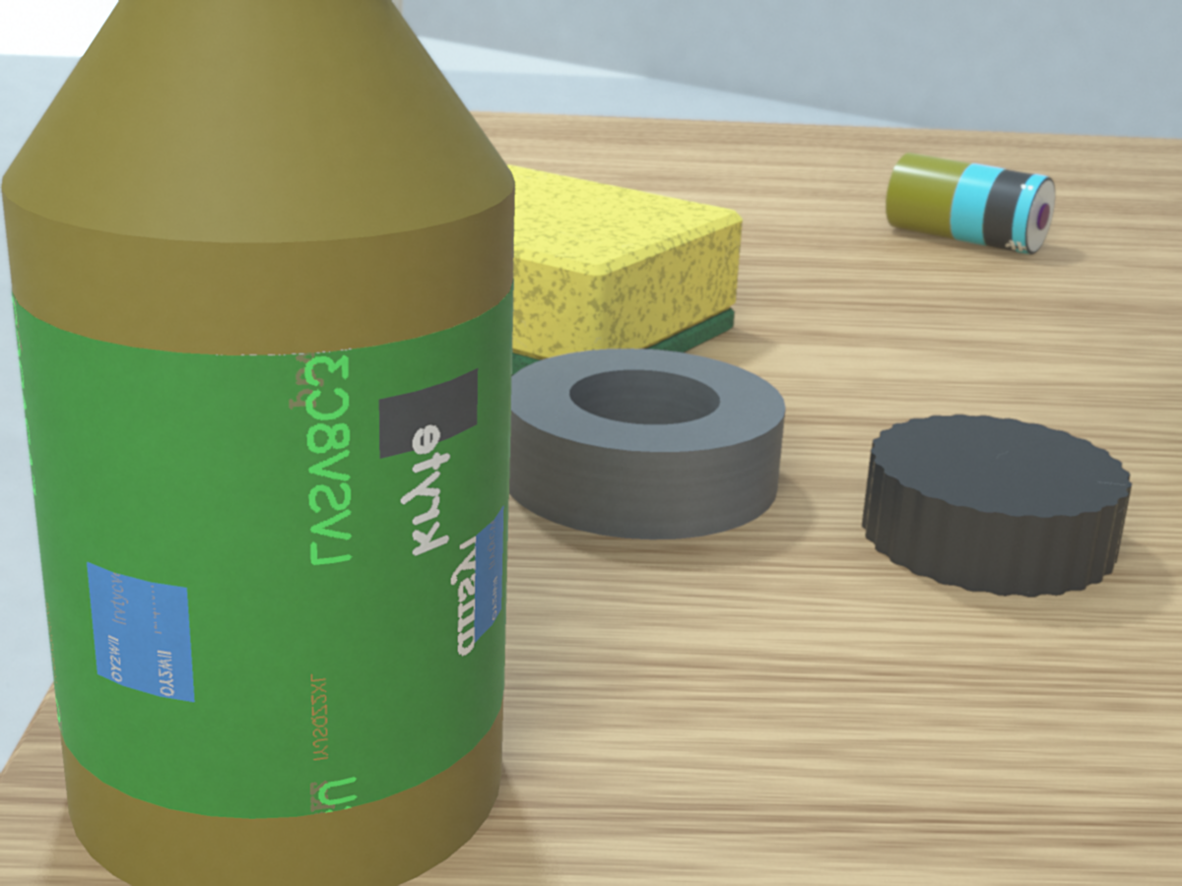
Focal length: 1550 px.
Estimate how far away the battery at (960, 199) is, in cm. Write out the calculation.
Physical size ≈ 5.4 cm
Edge pixels: (887, 185), (1051, 218)
Size in the image = √((1051 − 887)² + (218 − 185)²) = 167 px
Depth = focal length × physical size / size in the image = 1550 × 5.4 / 167 = 50.1 cm
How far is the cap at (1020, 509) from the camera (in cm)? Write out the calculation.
Physical size ≈ 4.9 cm
Edge pixels: (866, 487), (1124, 524)
Size in the image = √((1124 − 866)² + (524 − 487)²) = 261 px
Depth = focal length × physical size / size in the image = 1550 × 4.9 / 261 = 29.1 cm
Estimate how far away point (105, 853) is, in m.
0.207
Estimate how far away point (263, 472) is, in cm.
17.8
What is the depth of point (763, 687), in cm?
25.8
